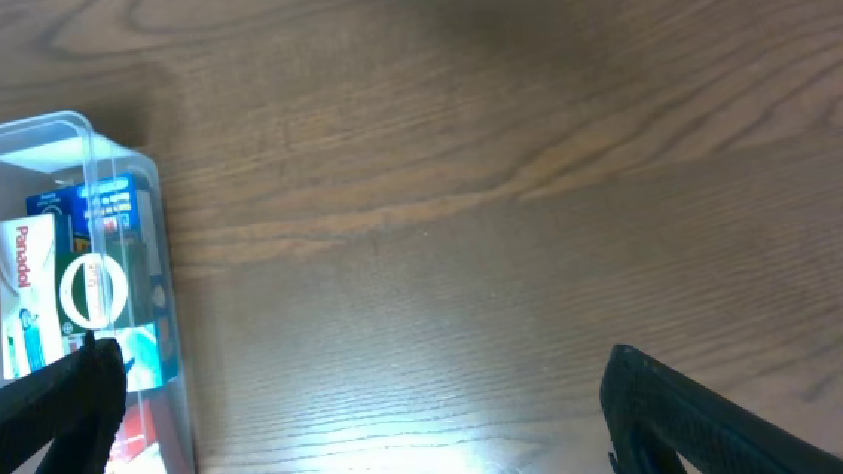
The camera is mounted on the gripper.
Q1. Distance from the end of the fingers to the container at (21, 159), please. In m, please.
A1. Approximately 0.405 m

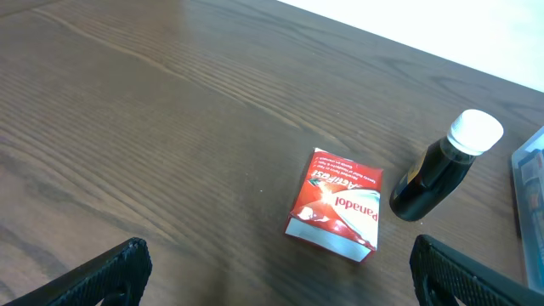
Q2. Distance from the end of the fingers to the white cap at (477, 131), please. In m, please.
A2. Approximately 0.185 m

